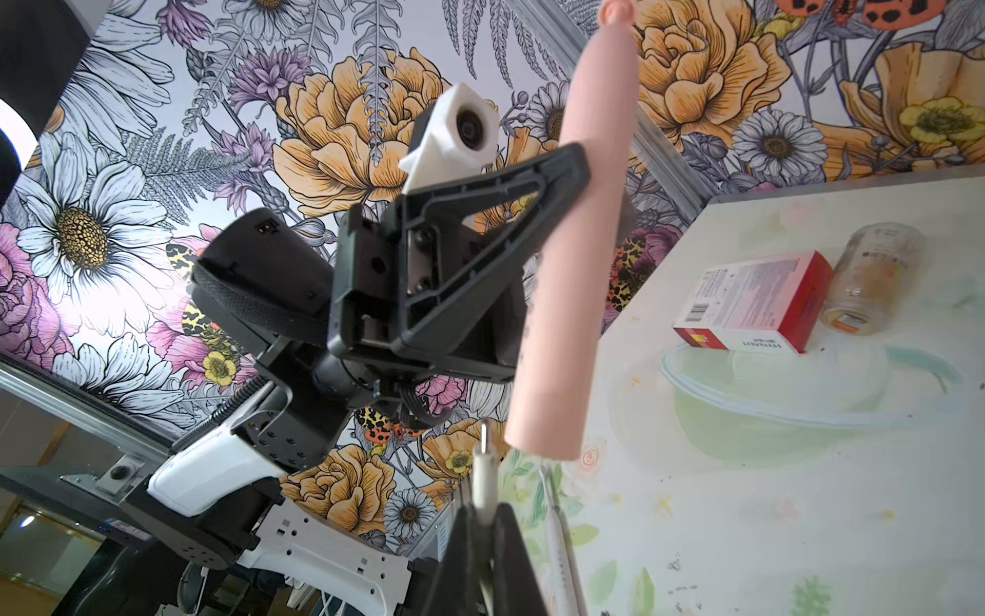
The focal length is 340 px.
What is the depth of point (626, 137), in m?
0.11
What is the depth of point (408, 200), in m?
0.15
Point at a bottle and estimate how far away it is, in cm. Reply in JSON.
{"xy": [880, 257], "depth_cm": 32.4}
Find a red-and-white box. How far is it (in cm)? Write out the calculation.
Pixel: (754, 304)
Opposite edges: (750, 350), (755, 260)
Apparent size = sqrt((755 - 750)^2 + (350 - 260)^2) = 90 px
Actual size ≈ 10.4 cm
Depth = focal length * actual size / apparent size = 340 * 10.4 / 90 = 39.3 cm
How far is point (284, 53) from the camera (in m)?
0.57
